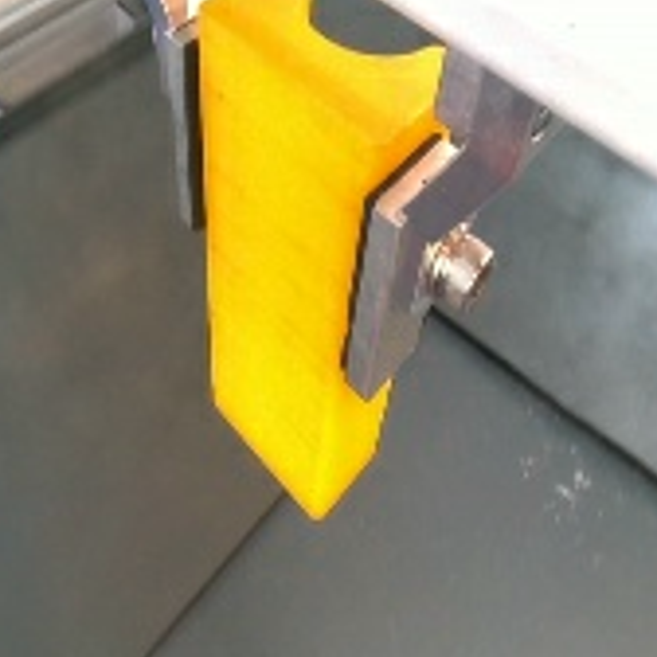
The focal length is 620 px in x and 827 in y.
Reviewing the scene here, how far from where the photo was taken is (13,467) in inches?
10.99

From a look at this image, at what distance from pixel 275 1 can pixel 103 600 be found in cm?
25.7

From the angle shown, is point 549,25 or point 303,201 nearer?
point 549,25

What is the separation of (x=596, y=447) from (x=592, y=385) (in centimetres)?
3.2

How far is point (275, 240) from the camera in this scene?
0.138 m

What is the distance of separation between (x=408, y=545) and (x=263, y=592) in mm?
92

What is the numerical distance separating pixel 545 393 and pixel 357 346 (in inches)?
13.71

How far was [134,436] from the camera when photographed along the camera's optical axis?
320mm

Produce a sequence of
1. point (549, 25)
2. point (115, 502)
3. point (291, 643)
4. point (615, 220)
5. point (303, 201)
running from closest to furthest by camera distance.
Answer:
point (549, 25)
point (303, 201)
point (115, 502)
point (291, 643)
point (615, 220)

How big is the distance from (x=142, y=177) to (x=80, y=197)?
0.037m

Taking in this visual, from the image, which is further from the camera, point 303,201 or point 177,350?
point 177,350

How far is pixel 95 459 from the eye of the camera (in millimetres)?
306

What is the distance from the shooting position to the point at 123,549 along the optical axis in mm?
312

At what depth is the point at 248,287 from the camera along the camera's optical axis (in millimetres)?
154

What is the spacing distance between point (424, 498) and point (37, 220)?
26.2 cm

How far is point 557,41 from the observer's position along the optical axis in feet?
0.242

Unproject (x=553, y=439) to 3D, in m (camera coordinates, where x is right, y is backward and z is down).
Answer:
(0.151, -0.434, 0.058)

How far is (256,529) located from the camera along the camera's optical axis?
14.75 inches

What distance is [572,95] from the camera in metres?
0.075

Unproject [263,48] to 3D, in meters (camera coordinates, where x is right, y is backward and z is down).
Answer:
(-0.013, -0.122, -0.041)

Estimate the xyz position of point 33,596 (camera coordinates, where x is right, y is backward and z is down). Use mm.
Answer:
(-146, -281, 99)

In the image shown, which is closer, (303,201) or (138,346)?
(303,201)

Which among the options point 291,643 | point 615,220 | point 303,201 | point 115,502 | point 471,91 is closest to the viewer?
point 471,91
